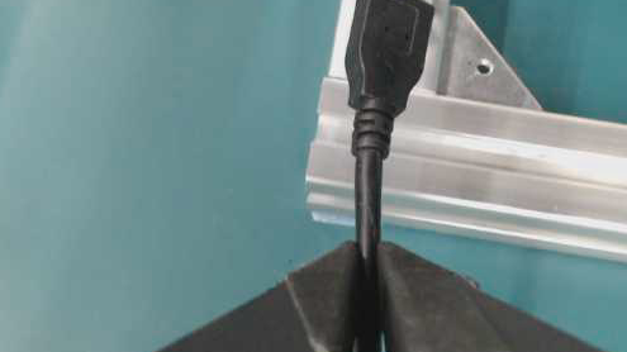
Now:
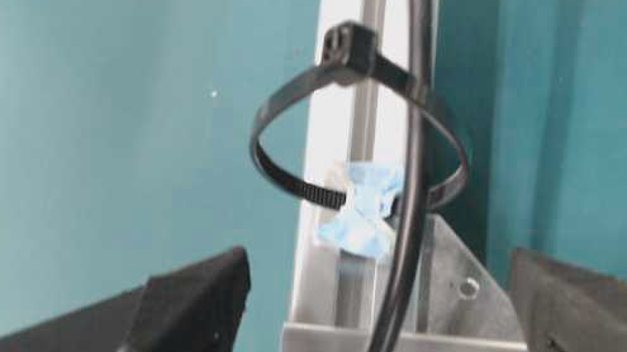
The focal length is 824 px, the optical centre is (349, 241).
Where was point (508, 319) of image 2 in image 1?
[515, 95]
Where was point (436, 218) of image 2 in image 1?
[459, 9]
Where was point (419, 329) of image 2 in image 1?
[440, 94]
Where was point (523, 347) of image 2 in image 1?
[527, 113]
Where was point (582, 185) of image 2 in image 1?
[587, 18]
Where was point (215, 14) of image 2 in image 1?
out of view
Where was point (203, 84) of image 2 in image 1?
out of view
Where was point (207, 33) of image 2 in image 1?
out of view
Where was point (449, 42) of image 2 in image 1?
out of view
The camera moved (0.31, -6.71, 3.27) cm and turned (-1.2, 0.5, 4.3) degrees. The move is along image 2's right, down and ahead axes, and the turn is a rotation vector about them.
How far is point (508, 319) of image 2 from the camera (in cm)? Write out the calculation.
In image 1: (515, 95)
Lens distortion: small
With the camera's turn undone = (515, 95) rotated by (1.2, -0.5, -4.3) degrees = (496, 66)
Disparity in y = 66 - 319 = -253 px
Pixels from centre = 66 - 241 = -175 px
Depth = (focal length * move down - pixels from centre * move ahead) / disparity = (824 * (-6.71) - (-175) * 3.27) / (-253) = (-5529.04 - (-572.25)) / (-253) = -4956.79 / (-253) = 19.6 cm
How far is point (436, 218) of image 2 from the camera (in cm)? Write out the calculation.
In image 1: (459, 9)
Lens distortion: small
With the camera's turn undone = (459, 9) rotated by (1.2, -0.5, -4.3) degrees = (434, -17)
Disparity in y = -17 - 218 = -235 px
Pixels from centre = -17 - 241 = -258 px
Depth = (focal length * move down - pixels from centre * move ahead) / disparity = (824 * (-6.71) - (-258) * 3.27) / (-235) = (-5529.04 - (-843.66)) / (-235) = -4685.38 / (-235) = 19.9 cm
